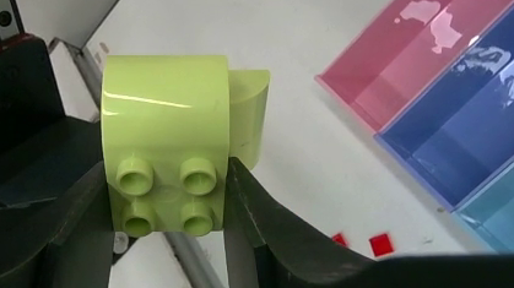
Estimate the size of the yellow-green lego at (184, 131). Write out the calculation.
Actual span: about 4.9 cm
Opposite edges: (184, 57), (186, 232)
Apparent span = sqrt((186 - 184)^2 + (232 - 57)^2) = 175 px
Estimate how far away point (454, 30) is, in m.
0.414
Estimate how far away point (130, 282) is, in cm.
56.8
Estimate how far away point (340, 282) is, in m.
0.041
